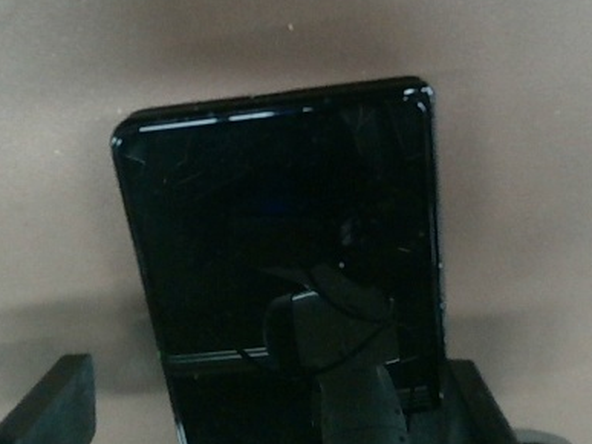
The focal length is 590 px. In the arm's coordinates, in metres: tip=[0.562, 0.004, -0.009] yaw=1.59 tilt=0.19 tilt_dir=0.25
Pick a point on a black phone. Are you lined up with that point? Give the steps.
Black phone: pixel (253, 192)
Going straight down, the gripper lands at: (273, 372)
Gap right in the picture: about -0.003 m
Gap up in the picture: about 0.059 m
Picture right, in the arm's axes = (cos(yaw), sin(yaw)) = (cos(1.59), sin(1.59)) = (-0.019, 1.000)
Picture up, in the arm's axes = (-sin(yaw), cos(yaw)) = (-1.000, -0.019)
Move = gap right * picture right + gap up * picture up = -0.003 * (-0.019, 1.000) + 0.059 * (-1.000, -0.019) = (-0.059, -0.004) m
Target = tip + move = (0.562, 0.004) + (-0.059, -0.004) = (0.503, 0.000) m
Distance to move = sqrt((-0.059)^2 + (-0.004)^2) = 0.059 m
Lined up (within 0.02 m)? 0.059 >= 0.02, so no
